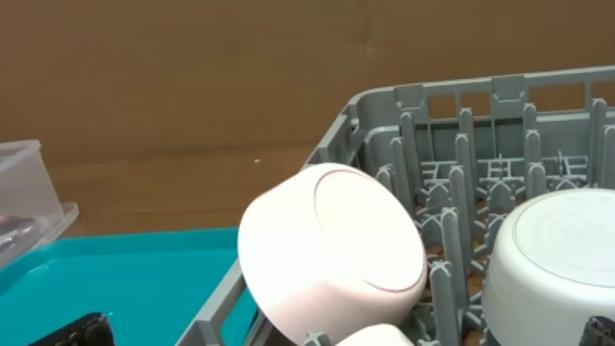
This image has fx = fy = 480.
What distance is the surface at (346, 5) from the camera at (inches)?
22.5 inches
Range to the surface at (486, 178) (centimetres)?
44.6 centimetres
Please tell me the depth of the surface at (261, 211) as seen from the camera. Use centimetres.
25.5 centimetres
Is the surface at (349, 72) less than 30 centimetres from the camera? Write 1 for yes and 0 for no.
0
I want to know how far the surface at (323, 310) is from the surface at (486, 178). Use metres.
0.277 metres
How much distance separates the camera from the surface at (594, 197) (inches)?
10.0 inches
